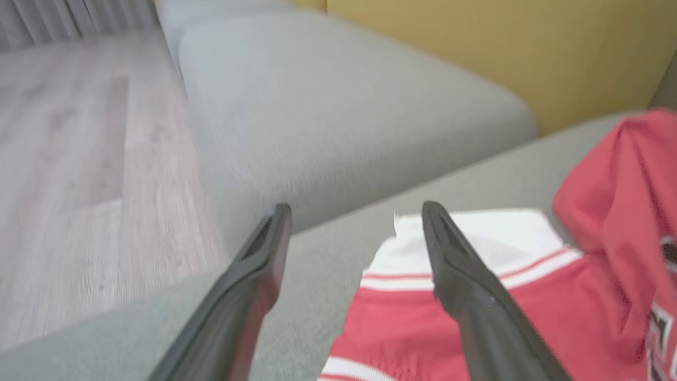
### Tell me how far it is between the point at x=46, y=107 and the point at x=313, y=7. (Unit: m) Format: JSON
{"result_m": 1.296}

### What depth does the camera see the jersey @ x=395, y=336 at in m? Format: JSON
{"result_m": 0.202}

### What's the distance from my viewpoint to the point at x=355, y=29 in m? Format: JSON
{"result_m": 1.030}

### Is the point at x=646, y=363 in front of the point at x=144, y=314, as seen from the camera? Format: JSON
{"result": true}

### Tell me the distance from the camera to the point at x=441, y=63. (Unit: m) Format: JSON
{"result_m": 0.743}

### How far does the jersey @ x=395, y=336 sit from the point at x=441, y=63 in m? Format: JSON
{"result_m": 0.689}

